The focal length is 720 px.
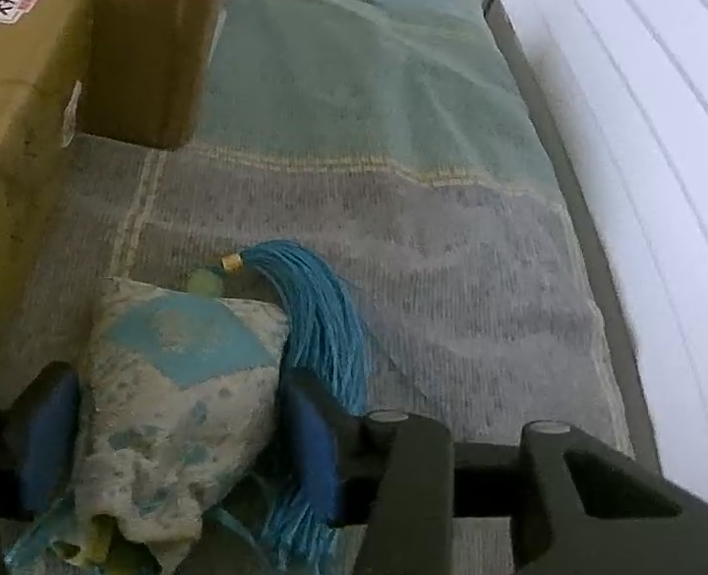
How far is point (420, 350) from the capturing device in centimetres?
19.3

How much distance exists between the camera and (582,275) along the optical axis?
245 millimetres

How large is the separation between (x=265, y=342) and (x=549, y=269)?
0.130 metres

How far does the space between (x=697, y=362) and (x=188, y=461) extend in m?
0.161

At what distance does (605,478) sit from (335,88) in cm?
21.5

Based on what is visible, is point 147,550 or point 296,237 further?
point 296,237

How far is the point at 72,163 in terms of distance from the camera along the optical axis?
20.8cm

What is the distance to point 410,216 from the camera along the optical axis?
23.2 centimetres

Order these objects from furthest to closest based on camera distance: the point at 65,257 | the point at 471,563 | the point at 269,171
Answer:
the point at 269,171 → the point at 65,257 → the point at 471,563

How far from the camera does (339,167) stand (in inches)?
9.53

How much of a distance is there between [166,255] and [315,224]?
4.7 cm

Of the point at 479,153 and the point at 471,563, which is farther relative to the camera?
the point at 479,153

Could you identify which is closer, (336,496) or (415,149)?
(336,496)

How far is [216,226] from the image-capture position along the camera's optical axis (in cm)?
20.8

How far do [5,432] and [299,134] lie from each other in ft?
0.588

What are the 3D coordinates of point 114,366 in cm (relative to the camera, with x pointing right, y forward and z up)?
(-4.0, 12.0, -1.4)

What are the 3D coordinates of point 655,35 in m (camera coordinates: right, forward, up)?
(0.121, 0.256, 0.091)

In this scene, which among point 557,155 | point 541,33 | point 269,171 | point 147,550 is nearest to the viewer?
point 147,550

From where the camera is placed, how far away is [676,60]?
24.2cm

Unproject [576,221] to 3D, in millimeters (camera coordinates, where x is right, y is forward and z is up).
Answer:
(92, 290, 25)

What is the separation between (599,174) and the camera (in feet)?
0.952

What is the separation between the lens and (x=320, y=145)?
24.8 cm

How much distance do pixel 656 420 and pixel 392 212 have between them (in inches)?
4.32
